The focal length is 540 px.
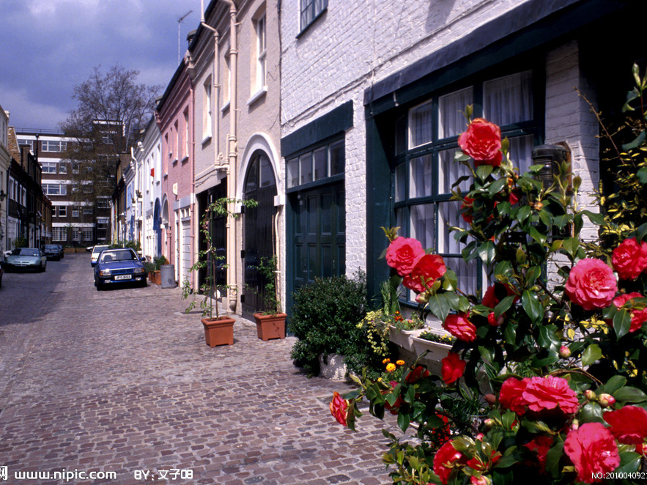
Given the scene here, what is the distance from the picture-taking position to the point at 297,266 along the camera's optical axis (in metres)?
9.10

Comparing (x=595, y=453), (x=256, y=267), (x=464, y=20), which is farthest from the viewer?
(x=256, y=267)

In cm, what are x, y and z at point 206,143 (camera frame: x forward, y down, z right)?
(1507, -274, -325)

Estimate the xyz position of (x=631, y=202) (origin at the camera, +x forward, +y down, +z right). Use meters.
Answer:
(2.39, -0.18, 1.36)

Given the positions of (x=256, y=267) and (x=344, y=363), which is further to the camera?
(x=256, y=267)

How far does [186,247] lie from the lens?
733 inches

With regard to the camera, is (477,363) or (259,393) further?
(259,393)

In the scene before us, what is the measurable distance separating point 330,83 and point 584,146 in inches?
175

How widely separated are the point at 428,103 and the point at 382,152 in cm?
89

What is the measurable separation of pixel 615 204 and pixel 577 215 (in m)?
0.67

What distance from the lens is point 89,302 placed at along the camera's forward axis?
15687mm

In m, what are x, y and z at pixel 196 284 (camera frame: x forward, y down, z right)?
(17.20, 1.33, -4.04)

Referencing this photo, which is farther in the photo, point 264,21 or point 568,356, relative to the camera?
point 264,21

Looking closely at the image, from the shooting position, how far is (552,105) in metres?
4.06

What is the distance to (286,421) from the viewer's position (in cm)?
490

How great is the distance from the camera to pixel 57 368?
7.29m

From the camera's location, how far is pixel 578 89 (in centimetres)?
378

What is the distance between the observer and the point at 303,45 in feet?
27.7

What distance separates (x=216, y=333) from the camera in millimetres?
8513

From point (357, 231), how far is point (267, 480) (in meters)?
3.61

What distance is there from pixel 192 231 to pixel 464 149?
15550 mm

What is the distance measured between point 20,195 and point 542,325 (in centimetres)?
4901

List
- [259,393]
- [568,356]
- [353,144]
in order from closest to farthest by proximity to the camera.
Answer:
[568,356]
[259,393]
[353,144]
